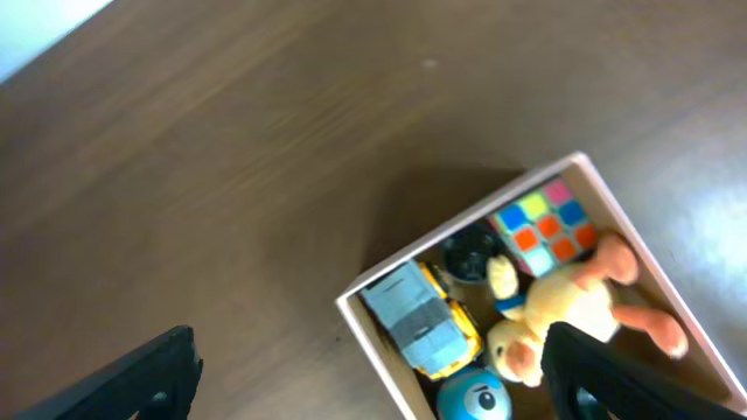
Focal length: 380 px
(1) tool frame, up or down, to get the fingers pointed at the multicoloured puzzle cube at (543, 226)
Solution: down
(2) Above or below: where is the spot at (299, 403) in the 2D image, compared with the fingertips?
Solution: below
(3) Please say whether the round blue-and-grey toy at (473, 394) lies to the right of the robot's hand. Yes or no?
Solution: yes
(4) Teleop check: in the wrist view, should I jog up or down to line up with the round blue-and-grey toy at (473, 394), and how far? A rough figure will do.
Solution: 19 centimetres down
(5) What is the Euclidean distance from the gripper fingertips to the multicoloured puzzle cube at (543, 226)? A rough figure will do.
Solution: 23 centimetres
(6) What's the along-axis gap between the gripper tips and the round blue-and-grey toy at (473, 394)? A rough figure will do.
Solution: 14 centimetres
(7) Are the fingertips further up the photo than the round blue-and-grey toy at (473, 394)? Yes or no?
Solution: yes
